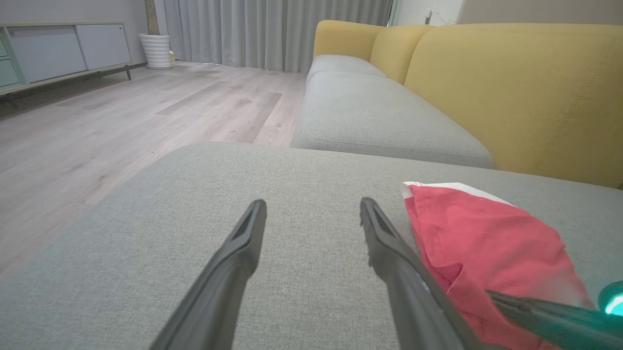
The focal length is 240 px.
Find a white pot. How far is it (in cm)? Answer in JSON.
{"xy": [154, 43], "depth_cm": 267.2}
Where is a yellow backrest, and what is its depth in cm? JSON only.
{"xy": [522, 79], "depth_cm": 62.4}
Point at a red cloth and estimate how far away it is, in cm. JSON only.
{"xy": [492, 249], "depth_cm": 19.7}
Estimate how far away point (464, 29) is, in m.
0.969
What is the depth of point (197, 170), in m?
0.363
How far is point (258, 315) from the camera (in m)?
0.188
